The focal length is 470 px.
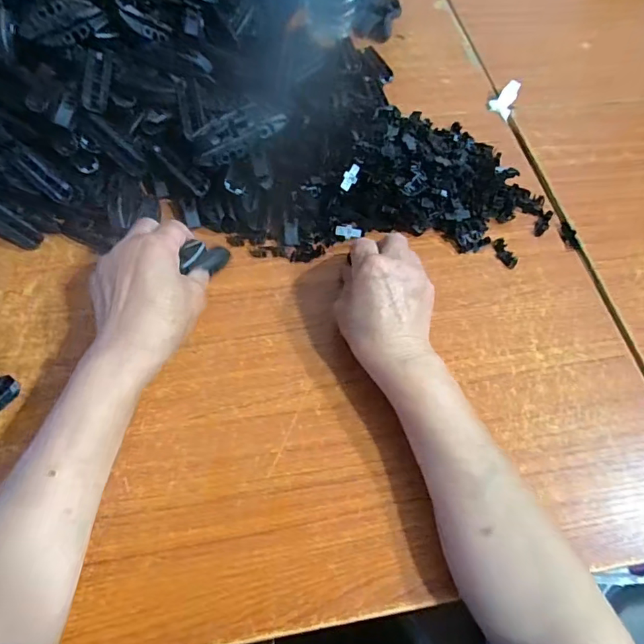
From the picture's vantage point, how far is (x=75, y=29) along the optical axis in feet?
1.496

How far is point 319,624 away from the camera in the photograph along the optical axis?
0.318 m

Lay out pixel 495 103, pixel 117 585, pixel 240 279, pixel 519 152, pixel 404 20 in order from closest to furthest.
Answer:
pixel 117 585 < pixel 240 279 < pixel 519 152 < pixel 495 103 < pixel 404 20

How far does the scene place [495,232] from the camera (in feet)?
1.608

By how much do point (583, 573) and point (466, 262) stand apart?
0.920 feet

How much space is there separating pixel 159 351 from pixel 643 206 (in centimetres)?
53.3

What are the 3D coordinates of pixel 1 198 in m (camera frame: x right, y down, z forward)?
(-0.311, -0.120, 0.458)

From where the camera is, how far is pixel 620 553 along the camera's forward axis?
0.348 metres

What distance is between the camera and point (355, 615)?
0.321 meters

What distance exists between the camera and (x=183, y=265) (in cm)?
39.3

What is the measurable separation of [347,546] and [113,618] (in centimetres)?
16.2

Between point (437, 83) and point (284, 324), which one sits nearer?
point (284, 324)

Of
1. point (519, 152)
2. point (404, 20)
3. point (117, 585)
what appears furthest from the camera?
point (404, 20)

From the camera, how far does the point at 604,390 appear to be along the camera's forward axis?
0.408 meters

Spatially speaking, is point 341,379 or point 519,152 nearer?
point 341,379

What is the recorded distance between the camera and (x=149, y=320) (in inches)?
13.00

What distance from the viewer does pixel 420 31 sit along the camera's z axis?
67.0cm

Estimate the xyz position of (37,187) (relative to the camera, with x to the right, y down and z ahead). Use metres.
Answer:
(-0.270, -0.128, 0.449)

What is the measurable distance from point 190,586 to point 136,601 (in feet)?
0.119

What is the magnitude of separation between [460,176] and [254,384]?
0.305 m

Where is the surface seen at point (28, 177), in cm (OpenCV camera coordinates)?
(-27.8, -13.7, 44.7)

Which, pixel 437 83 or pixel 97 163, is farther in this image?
pixel 437 83

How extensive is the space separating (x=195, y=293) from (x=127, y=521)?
17.5 cm
